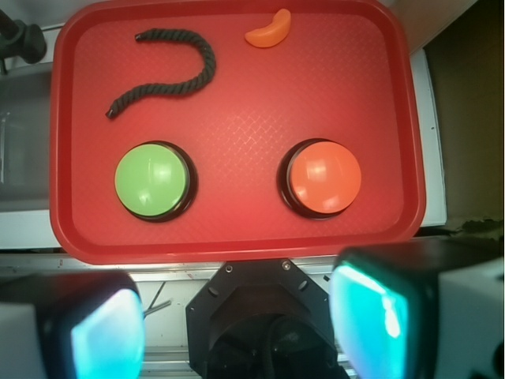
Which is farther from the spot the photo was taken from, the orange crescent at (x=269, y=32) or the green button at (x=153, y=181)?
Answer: orange crescent
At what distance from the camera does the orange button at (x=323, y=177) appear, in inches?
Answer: 10.0
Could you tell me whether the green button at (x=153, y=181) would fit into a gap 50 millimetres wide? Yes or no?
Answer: no
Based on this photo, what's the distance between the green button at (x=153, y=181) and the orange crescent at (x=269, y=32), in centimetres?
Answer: 20.9
